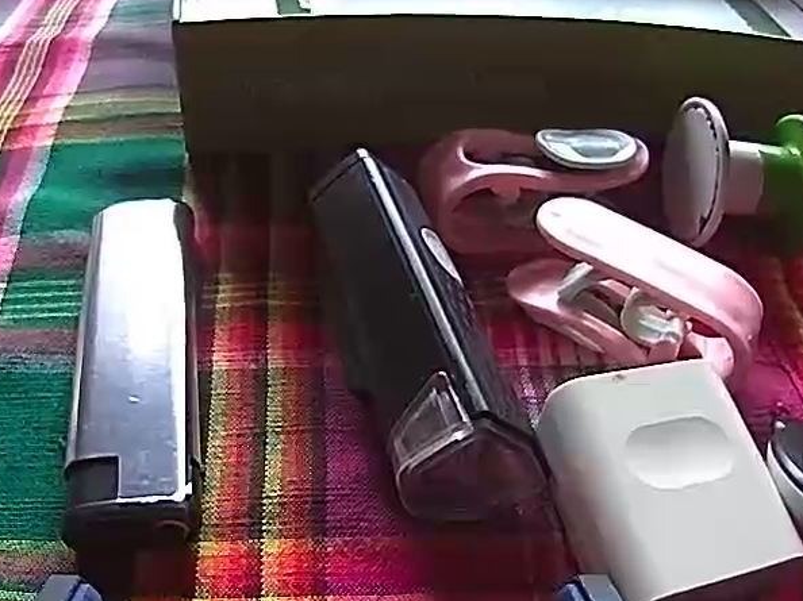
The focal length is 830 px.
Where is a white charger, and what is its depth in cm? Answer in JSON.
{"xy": [679, 488], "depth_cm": 11.6}
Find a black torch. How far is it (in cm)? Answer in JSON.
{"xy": [422, 339], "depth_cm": 12.7}
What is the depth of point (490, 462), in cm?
12.2
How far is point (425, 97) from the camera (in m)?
0.189
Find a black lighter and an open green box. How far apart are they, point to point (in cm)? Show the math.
Black lighter: pixel (131, 380), depth ≈ 14.3 cm
Open green box: pixel (544, 56), depth ≈ 18.2 cm
Offset in the image plane ≈ 11.5 cm
Depth offset = 18.2 - 14.3 = 3.9 cm
Distance = sqrt(offset in the image plane^2 + depth offset^2) = sqrt(11.5^2 + 3.9^2) = 12.1 cm
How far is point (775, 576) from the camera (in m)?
0.110
